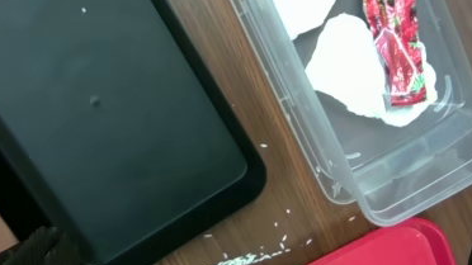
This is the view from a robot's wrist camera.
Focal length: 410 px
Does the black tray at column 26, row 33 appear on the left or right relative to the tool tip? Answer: left
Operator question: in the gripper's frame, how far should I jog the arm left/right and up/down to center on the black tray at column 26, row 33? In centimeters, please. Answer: 19.9 centimetres to the left; 2.2 centimetres down
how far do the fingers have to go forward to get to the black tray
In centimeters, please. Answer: 24.9 centimetres
